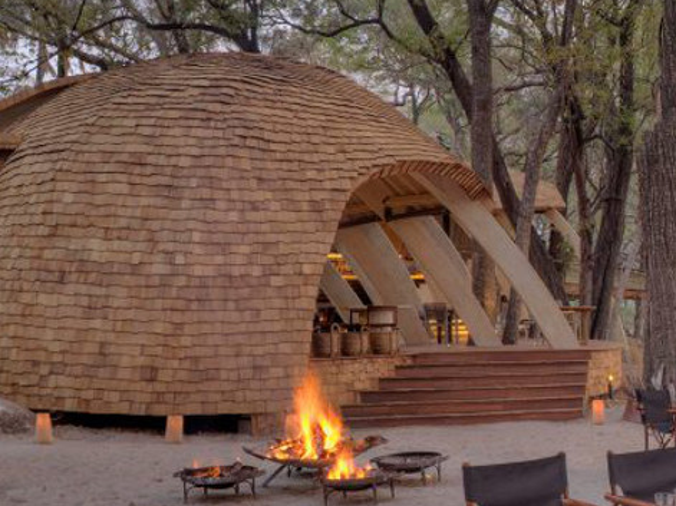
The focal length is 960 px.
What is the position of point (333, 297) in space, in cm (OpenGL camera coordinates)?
(-7, -86, -1865)

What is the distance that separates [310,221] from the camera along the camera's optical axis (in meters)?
12.6

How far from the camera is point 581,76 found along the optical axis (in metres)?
18.3

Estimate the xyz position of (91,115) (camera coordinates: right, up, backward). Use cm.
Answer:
(-333, 186, -1374)

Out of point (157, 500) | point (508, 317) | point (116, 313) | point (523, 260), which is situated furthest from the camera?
point (508, 317)

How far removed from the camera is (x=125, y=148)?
42.7 feet

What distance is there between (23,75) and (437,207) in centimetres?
892

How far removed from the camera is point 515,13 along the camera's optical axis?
21087 millimetres

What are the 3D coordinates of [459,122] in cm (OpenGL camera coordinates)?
(411, 438, -3234)

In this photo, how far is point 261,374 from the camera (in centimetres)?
1210

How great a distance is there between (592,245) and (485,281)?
3208mm

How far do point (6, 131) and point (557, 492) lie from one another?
13527 millimetres

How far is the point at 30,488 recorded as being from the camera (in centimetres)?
898

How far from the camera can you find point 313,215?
499 inches

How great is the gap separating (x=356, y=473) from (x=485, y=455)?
2.51 m

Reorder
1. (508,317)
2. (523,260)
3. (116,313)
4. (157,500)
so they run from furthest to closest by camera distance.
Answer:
(508,317) → (523,260) → (116,313) → (157,500)

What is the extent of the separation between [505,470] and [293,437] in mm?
5520

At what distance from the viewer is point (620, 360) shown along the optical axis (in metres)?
16.3

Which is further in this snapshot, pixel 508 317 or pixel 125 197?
pixel 508 317

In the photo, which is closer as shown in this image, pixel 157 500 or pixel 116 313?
pixel 157 500

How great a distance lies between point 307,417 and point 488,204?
647 cm

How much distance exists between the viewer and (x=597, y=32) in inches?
720

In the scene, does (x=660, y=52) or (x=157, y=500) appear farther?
(x=660, y=52)
